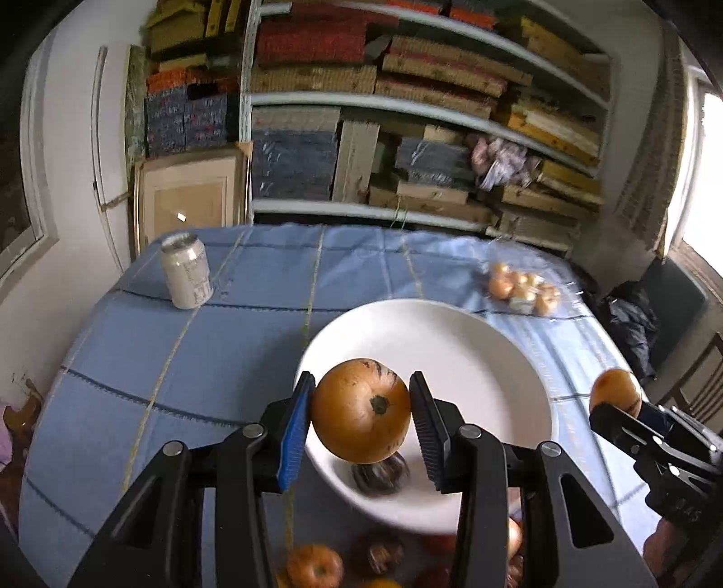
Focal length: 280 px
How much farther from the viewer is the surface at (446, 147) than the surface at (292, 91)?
~208 millimetres
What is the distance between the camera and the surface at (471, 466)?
~64 millimetres
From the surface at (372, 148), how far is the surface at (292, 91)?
~454 millimetres
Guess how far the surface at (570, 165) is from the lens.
~1042 millimetres
